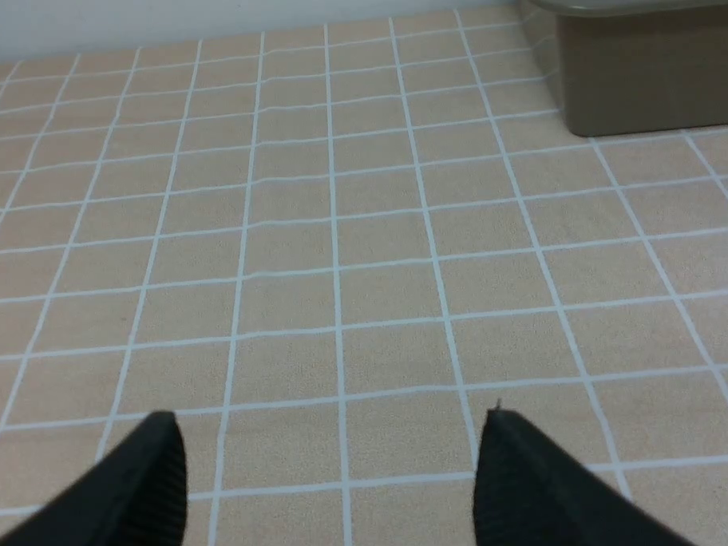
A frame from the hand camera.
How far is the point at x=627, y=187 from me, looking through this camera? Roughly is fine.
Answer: 37 centimetres.
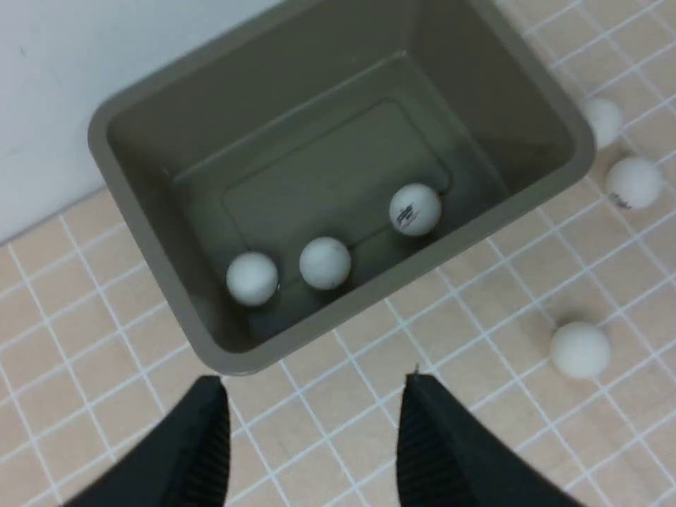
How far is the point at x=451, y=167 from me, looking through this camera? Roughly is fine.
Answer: 53 centimetres.
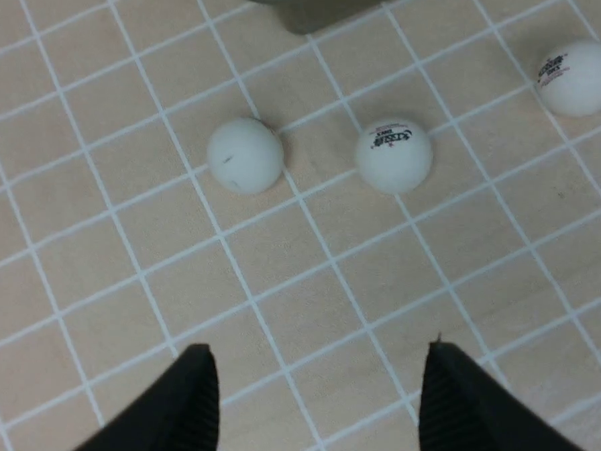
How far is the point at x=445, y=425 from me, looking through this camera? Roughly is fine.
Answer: 10 centimetres.
